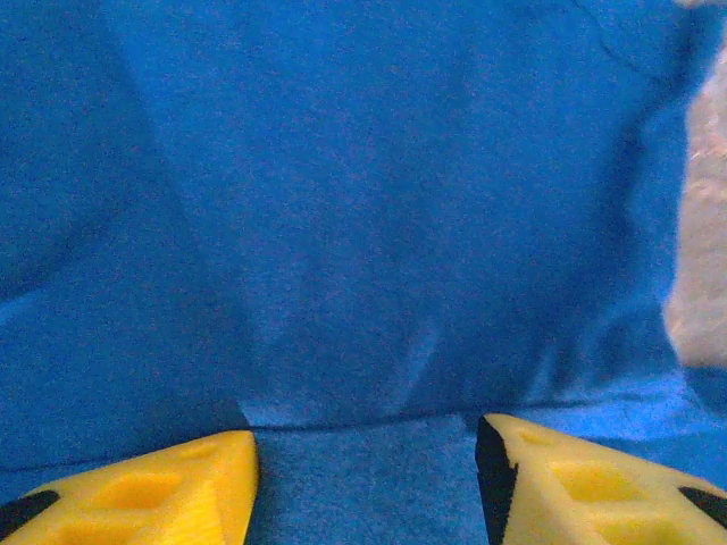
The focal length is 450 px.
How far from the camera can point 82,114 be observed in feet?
0.300

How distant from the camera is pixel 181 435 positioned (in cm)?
9.3

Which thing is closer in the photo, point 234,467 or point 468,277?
point 234,467

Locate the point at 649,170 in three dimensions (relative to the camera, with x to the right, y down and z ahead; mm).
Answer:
(70, -25, 106)

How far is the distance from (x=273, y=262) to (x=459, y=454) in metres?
0.059

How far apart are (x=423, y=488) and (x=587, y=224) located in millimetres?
71

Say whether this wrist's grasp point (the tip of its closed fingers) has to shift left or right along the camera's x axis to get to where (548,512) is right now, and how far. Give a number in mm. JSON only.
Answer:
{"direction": "right", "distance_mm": 24}

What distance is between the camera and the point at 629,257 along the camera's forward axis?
105 mm

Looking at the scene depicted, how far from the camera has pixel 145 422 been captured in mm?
92

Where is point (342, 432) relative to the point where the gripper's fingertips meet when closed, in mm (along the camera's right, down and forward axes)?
(-5, 0, 4)

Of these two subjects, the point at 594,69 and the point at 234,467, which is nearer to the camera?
the point at 234,467

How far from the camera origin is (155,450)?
0.303 ft

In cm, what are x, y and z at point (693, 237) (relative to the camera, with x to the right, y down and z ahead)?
(8.1, -0.9, 10.7)

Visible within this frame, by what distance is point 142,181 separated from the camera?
0.093m

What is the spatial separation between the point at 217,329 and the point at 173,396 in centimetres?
1.7

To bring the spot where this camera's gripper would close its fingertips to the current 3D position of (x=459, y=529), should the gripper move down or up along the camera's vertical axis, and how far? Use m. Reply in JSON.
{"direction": "down", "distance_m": 0.023}

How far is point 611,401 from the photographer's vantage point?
104 mm

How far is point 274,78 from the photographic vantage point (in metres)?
0.096

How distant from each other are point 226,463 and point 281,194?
54 mm

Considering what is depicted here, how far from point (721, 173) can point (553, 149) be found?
1.72 inches

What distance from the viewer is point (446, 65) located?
0.100 metres

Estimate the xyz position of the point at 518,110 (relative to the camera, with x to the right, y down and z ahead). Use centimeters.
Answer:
(3.7, -3.8, 10.2)

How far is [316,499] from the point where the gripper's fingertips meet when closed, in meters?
0.018
